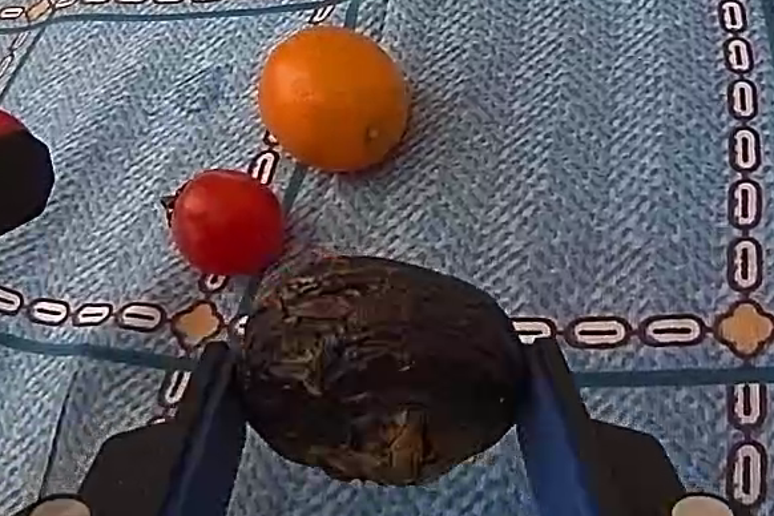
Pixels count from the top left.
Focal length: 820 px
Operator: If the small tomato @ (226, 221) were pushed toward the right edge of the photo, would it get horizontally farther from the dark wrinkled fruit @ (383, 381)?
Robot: no
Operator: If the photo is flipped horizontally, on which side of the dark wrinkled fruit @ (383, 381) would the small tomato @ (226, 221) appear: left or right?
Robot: right
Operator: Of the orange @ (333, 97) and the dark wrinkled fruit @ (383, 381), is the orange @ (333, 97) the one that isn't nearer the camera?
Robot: yes
